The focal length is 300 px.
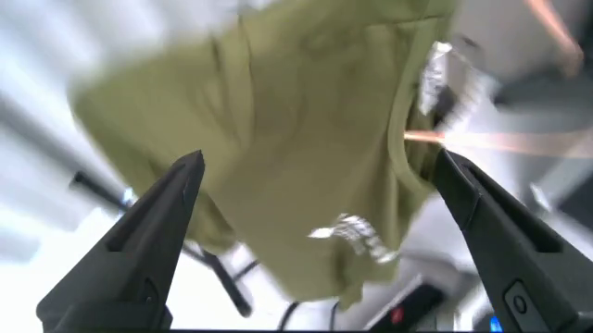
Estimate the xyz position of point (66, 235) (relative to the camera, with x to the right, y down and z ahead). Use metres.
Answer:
(-1.047, 0.309, 1.355)

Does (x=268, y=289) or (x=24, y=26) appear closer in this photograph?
(x=24, y=26)

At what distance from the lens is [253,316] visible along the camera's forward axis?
3.552ft

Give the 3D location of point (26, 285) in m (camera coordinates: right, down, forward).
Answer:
(-1.156, 0.505, 1.275)

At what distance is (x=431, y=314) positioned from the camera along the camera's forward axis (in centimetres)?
79.0

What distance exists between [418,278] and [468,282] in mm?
126

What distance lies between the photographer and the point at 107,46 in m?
0.987

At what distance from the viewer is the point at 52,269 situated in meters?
1.299

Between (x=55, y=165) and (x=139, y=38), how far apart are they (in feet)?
1.893

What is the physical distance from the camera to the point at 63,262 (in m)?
1.309

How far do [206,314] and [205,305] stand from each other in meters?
0.033

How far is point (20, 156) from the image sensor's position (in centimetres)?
100.9

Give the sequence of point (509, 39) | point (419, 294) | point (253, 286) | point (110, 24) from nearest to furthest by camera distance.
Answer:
point (419, 294)
point (110, 24)
point (253, 286)
point (509, 39)

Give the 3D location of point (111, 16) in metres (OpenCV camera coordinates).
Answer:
(-0.584, -0.484, 0.942)

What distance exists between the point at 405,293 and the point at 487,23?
129.4 cm

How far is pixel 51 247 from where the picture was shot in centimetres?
135.4

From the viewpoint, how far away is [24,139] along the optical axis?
3.310 ft

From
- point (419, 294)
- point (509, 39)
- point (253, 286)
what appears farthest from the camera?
point (509, 39)

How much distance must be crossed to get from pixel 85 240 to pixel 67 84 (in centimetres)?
73.5

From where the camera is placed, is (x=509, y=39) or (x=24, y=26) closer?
(x=24, y=26)

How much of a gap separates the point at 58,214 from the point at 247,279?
34.08 inches

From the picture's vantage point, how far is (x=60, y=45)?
0.911m

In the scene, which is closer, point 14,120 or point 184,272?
point 14,120
